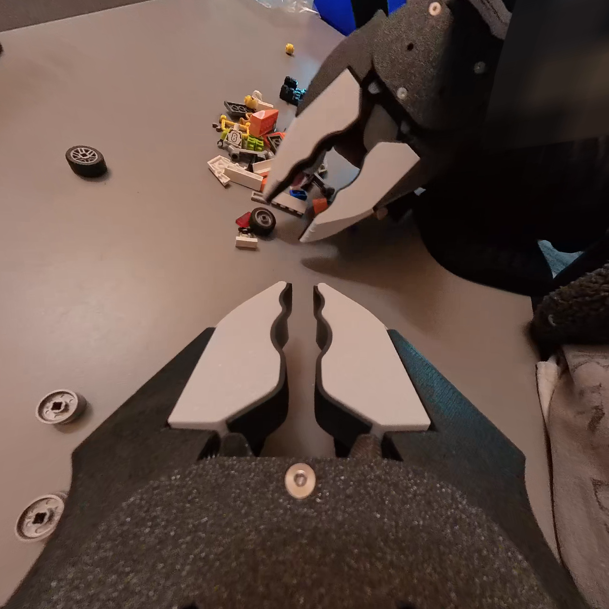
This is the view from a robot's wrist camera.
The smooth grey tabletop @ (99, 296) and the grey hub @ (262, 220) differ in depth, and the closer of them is the smooth grey tabletop.
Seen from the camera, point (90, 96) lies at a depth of 8.3 inches.
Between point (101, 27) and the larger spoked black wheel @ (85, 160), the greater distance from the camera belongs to point (101, 27).
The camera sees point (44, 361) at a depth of 5.0 inches.
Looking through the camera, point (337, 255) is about 9.0 inches away.
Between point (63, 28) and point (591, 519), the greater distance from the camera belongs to point (63, 28).
